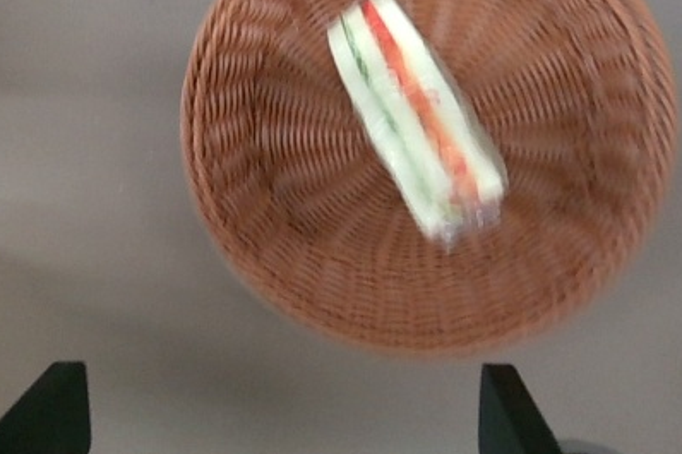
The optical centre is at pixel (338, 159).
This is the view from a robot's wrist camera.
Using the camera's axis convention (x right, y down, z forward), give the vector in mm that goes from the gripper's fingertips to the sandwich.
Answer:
(52, -75, 189)
